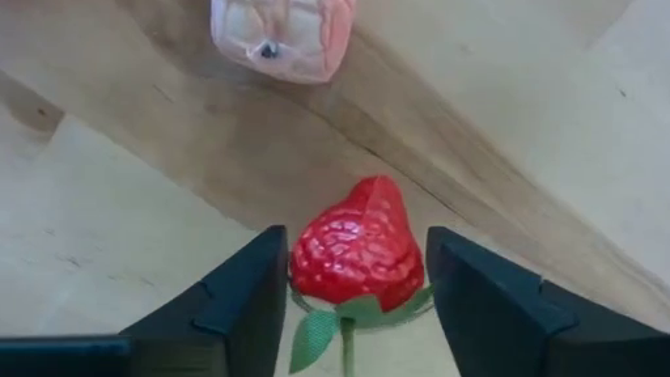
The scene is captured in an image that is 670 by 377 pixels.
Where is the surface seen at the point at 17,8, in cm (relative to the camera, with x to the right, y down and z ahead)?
(-7.2, -4.1, 9.4)

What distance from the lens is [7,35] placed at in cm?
9.5

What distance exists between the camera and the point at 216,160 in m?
0.108

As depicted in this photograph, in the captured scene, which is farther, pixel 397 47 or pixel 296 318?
pixel 296 318

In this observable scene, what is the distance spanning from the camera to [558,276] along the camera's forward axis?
0.123 metres

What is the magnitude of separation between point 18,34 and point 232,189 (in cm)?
6.1

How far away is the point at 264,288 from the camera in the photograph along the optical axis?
77 millimetres

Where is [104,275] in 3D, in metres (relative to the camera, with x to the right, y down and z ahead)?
(-0.064, 0.024, 0.117)

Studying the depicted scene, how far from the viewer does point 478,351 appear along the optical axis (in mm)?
82

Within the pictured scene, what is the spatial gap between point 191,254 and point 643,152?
12.3cm

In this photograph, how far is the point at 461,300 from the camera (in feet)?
0.291

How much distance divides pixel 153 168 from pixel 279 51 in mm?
51

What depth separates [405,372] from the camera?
0.132 m

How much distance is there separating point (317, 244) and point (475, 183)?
0.152ft

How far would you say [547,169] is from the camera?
0.368ft

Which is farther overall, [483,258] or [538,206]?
[538,206]

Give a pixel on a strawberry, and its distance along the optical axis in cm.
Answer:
[356,249], 9.3 cm

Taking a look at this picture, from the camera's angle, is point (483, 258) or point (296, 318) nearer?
point (483, 258)
